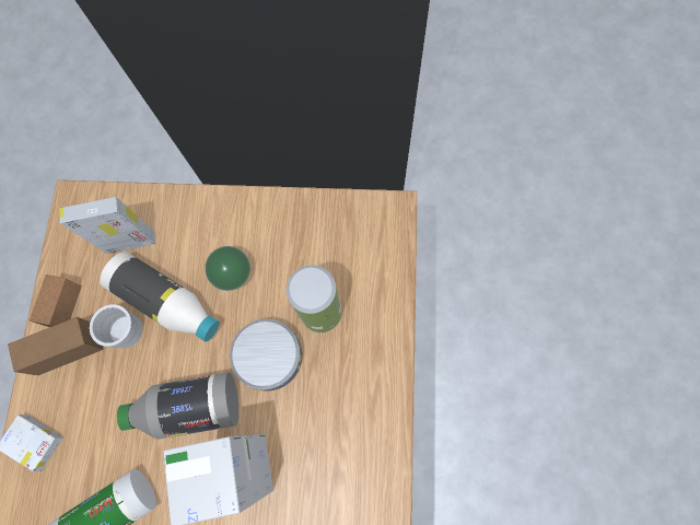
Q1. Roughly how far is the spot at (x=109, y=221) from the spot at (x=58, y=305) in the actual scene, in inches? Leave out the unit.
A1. 5

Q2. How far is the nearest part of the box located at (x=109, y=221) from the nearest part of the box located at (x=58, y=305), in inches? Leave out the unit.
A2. 2

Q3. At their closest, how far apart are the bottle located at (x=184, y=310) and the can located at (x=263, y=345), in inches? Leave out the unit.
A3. 1

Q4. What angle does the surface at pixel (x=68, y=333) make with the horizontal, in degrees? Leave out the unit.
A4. 0

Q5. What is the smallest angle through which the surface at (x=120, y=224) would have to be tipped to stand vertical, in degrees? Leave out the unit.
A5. 0

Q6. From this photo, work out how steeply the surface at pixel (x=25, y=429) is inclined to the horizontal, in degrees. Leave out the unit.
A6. 1

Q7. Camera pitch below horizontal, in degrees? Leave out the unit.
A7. 74

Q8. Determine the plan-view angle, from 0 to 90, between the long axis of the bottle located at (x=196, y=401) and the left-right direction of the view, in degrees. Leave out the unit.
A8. 9

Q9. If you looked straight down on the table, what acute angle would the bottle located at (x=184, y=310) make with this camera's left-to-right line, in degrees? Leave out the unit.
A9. 32

